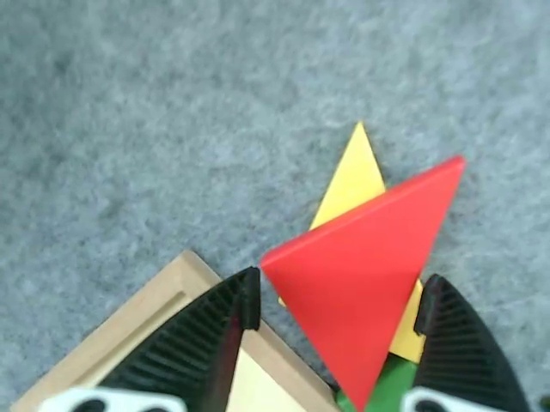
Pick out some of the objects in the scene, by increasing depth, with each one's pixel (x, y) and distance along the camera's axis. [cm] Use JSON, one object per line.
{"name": "yellow triangle block", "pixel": [357, 179], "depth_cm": 12.2}
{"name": "green block", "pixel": [397, 375], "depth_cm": 14.1}
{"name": "wooden tray", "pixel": [270, 376], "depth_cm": 15.0}

